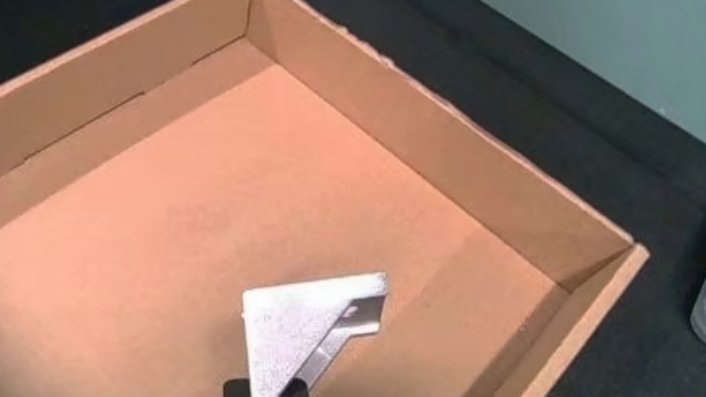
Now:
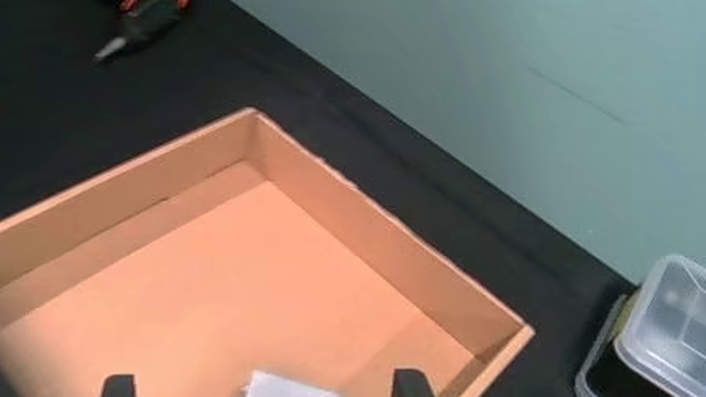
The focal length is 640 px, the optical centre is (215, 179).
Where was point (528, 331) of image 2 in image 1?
[642, 252]
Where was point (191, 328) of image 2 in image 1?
[176, 264]
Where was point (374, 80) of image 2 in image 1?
out of view
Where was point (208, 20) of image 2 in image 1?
out of view
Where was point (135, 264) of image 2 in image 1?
[101, 183]
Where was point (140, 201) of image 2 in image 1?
[105, 98]
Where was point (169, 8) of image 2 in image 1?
out of view
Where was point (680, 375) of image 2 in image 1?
out of view
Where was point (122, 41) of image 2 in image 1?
out of view
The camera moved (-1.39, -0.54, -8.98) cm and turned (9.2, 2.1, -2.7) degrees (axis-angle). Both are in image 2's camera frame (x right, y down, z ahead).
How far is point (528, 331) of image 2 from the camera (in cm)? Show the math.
In image 1: (642, 252)
Lens distortion: small
Without the rotation = (642, 252) rotated by (-9.2, -2.1, 2.7) degrees = (616, 376)
Shift in x = 616 - 528 = 88 px
Pixels from centre = 616 - 215 = 401 px
Depth = (focal length * move right - pixels from centre * move ahead) / shift = (640 * (-1.39) - 401 * (-8.98)) / 88 = (-889.6 - (-3600.98)) / 88 = 2711.38 / 88 = 30.8 cm
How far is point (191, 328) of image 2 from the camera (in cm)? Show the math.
In image 1: (176, 264)
Lens distortion: small
Without the rotation = (176, 264) rotated by (-9.2, -2.1, 2.7) degrees = (144, 370)
Shift in x = 144 - 191 = -47 px
Pixels from centre = 144 - 215 = -71 px
Depth = (focal length * move right - pixels from centre * move ahead) / shift = (640 * (-1.39) - (-71) * (-8.98)) / (-47) = (-889.6 - 637.58) / (-47) = -1527.18 / (-47) = 32.5 cm
